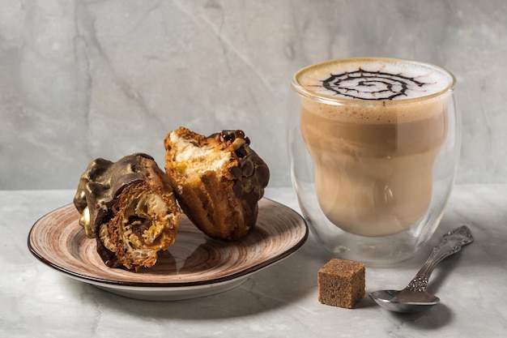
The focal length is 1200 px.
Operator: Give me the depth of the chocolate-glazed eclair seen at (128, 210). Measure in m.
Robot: 0.637
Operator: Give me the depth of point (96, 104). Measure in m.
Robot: 0.801
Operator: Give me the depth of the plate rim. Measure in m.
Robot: 0.607
